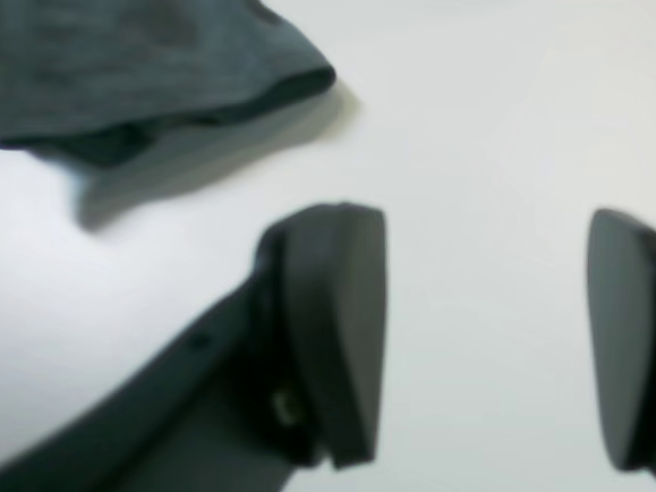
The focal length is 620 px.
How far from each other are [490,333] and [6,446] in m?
0.17

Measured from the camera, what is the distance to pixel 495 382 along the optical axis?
0.23 metres

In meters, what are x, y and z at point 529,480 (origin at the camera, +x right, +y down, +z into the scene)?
(0.073, 0.086, 0.214)

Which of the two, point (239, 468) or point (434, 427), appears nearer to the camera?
point (239, 468)

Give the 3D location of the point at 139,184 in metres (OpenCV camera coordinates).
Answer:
(-0.072, -0.024, 0.281)

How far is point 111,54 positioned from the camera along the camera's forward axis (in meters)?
0.28

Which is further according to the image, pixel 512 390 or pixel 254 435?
pixel 512 390

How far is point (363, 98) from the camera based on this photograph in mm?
294

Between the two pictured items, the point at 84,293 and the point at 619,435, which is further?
the point at 84,293

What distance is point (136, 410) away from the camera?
0.243ft

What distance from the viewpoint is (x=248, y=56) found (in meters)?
0.28

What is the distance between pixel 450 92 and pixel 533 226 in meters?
0.08

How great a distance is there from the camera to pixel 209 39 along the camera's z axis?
11.10 inches

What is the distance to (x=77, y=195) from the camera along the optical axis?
281 mm

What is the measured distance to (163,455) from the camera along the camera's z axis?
0.228 ft

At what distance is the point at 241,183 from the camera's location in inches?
10.97

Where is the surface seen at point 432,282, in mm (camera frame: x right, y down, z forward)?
(43, 15, 252)

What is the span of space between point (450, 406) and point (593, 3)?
225 millimetres

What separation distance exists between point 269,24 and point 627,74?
0.557 ft

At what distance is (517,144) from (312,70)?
0.312 feet

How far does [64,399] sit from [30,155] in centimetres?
10.5
